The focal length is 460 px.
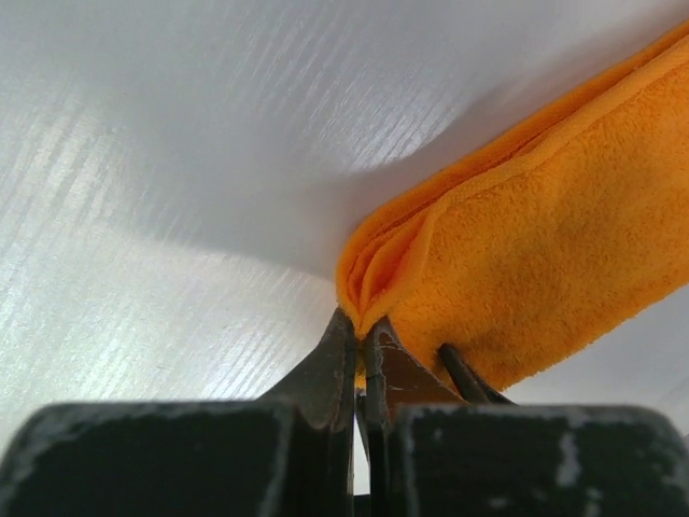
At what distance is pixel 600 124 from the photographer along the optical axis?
15.0 centimetres

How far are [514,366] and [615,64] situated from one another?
12.3 cm

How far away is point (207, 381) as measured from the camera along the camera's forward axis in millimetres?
170

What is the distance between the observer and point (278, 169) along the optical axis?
125 mm

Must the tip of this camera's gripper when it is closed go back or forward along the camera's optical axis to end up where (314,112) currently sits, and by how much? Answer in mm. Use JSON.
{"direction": "back", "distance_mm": 31}

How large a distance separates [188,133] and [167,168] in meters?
0.011

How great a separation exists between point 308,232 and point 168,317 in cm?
5.0

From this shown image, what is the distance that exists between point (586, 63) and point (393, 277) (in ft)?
0.297

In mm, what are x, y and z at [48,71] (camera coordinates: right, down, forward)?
(-57, -36, 92)

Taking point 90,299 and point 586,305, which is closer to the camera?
point 90,299

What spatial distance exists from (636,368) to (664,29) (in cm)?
30.1

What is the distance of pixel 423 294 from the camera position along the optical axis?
0.537 ft

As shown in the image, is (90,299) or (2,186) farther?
(90,299)

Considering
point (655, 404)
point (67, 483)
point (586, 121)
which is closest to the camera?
point (67, 483)

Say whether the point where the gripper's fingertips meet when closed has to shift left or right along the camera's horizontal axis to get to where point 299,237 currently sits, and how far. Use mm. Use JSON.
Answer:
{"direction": "left", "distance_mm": 19}

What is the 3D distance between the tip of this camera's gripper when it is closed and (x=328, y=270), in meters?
0.019

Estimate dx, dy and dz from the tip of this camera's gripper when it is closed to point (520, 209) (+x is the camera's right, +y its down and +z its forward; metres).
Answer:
(0.055, -0.035, 0.007)

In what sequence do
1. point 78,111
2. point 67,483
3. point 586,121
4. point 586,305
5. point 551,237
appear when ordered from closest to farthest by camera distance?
1. point 67,483
2. point 78,111
3. point 586,121
4. point 551,237
5. point 586,305

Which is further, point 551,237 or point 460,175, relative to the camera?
point 551,237

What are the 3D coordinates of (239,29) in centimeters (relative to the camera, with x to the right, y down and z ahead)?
(-2.2, -4.9, 10.0)

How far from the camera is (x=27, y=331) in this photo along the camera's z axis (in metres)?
0.128

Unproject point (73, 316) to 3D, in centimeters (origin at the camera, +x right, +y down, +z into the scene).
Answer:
(-7.4, 1.6, 13.0)

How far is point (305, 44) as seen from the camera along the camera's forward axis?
0.107 m

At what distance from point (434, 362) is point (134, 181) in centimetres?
12.7

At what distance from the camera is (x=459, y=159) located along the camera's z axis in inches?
5.77

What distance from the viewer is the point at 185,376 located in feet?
0.537

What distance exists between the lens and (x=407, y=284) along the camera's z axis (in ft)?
0.476
